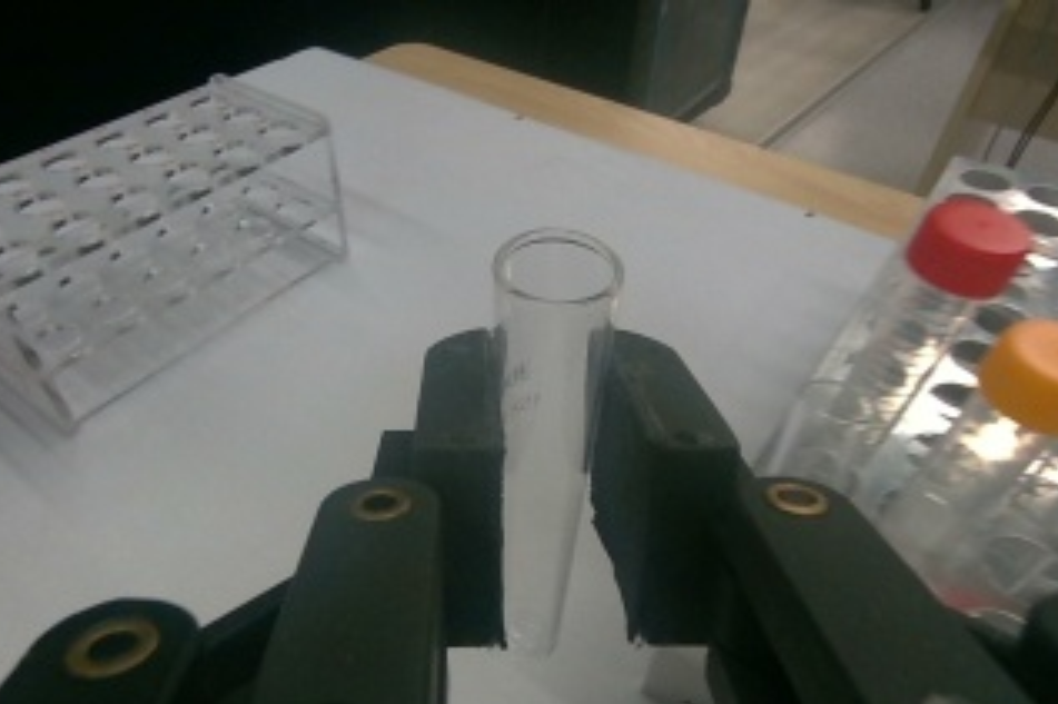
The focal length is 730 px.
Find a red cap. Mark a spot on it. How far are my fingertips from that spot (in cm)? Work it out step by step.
Where the fingertips would meet: at (550, 455), depth ~ 11.2 cm
Red cap: at (969, 248), depth ~ 14.2 cm
Ahead = object depth - fingertip depth = 14.2 - 11.2 = 3.0 cm
Right of the fingertips ~ 8.5 cm
Down from the fingertips ~ -3.9 cm
Total distance = sqrt(ahead**2 + right**2 + down**2) = sqrt(3.0**2 + 8.5**2 + (-3.9)**2) = 9.8 cm
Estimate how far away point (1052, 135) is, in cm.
120.1
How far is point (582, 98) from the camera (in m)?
0.55
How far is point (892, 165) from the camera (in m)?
1.89
